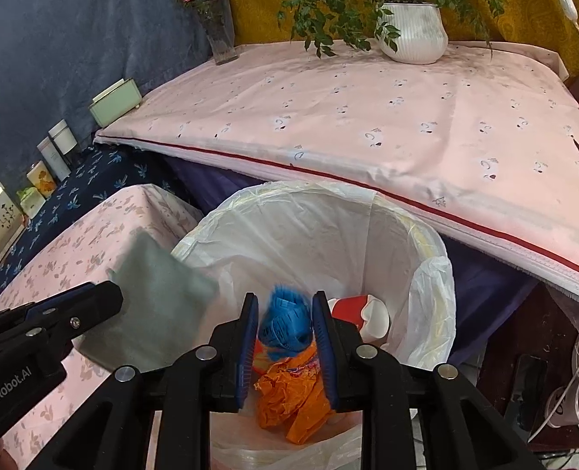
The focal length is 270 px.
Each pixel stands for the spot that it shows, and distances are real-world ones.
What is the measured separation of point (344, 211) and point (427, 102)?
0.21 meters

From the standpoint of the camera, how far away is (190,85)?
72.9 centimetres

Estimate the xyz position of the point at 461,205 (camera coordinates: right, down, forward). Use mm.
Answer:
(136, -24, 182)

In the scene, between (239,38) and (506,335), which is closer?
(506,335)

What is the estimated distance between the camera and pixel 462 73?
1.191ft

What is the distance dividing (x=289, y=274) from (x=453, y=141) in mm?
253

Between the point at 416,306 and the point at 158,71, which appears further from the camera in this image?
the point at 158,71

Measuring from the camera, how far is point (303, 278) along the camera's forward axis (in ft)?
1.17

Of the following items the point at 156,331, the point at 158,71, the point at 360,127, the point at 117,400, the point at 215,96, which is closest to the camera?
the point at 117,400

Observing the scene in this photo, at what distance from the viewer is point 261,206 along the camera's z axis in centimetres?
28.3

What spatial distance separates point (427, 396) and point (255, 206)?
24.4cm

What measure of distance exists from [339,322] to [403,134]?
23.5cm

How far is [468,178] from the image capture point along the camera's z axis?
0.631 ft

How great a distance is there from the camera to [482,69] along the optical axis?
0.37 meters

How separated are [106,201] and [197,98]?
0.33 m

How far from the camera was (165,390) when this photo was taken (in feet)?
0.21

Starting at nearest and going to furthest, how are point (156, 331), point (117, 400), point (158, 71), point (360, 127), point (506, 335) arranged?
point (117, 400) < point (156, 331) < point (360, 127) < point (506, 335) < point (158, 71)

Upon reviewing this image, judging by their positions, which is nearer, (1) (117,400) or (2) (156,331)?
(1) (117,400)

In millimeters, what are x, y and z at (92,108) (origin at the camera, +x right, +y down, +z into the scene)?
(-658, -429, 653)

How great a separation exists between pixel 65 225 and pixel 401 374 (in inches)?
32.80

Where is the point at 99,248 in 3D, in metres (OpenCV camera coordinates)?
(-0.269, 0.019, 0.315)

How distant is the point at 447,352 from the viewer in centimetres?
13.2

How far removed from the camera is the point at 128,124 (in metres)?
0.58
